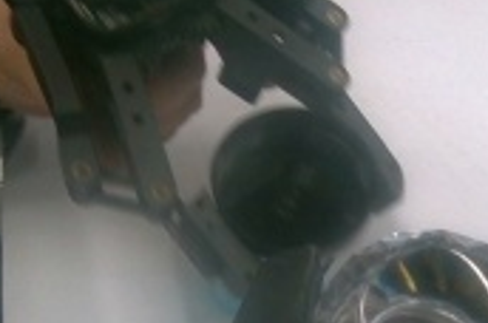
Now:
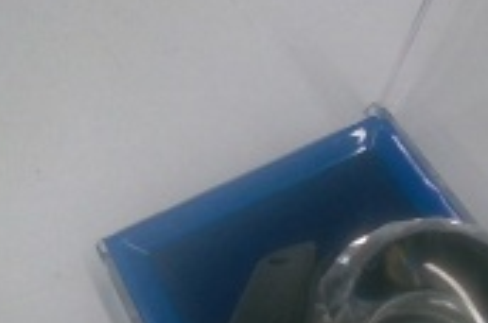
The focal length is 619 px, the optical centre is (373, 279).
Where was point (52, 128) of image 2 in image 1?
[414, 203]
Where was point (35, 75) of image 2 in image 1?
[401, 170]
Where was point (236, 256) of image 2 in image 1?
out of view
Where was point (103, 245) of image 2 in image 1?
hidden
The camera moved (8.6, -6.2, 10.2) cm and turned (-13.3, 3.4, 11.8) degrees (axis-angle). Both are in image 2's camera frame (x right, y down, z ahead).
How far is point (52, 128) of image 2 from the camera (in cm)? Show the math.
In image 1: (414, 203)
Lens distortion: small
With the camera's turn undone = (414, 203) rotated by (13.3, -3.4, -11.8) degrees = (346, 48)
Parallax in x = 346 - 52 = 294 px
Pixels from centre = 346 - 373 = -27 px
Depth = (focal length * move right - pixels from centre * move ahead) / parallax = (619 * 8.6 - (-27) * 10.2) / 294 = (5323.4 - (-275.4)) / 294 = 5598.8 / 294 = 19.0 cm
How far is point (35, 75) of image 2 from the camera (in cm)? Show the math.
In image 1: (401, 170)
Lens distortion: small
With the camera's turn undone = (401, 170) rotated by (13.3, -3.4, -11.8) degrees = (325, 14)
Parallax in x = 325 - 35 = 290 px
Pixels from centre = 325 - 373 = -48 px
Depth = (focal length * move right - pixels from centre * move ahead) / parallax = (619 * 8.6 - (-48) * 10.2) / 290 = (5323.4 - (-489.6)) / 290 = 5813 / 290 = 20.0 cm
